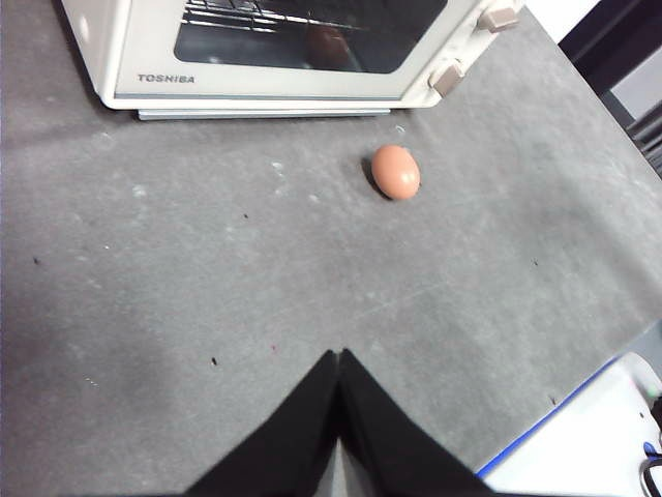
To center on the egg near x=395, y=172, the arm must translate right.
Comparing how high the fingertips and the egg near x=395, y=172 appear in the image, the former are lower.
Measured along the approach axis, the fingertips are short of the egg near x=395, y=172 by 34.8 cm.
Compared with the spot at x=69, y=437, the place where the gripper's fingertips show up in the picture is higher.
